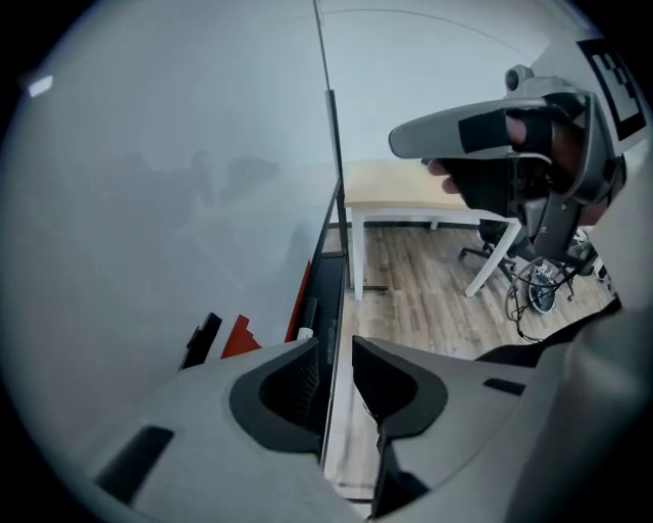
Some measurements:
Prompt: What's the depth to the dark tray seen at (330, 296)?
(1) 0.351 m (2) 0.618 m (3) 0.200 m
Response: 3

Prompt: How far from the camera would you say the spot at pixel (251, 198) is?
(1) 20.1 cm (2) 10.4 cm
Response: 2

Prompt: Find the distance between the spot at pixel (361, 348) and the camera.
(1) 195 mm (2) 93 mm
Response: 2

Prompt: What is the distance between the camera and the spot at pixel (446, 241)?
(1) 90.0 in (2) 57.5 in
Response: 2

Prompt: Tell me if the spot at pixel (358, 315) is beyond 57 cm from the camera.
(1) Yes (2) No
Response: 1

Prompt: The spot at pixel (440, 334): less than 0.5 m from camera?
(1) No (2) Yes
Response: 1

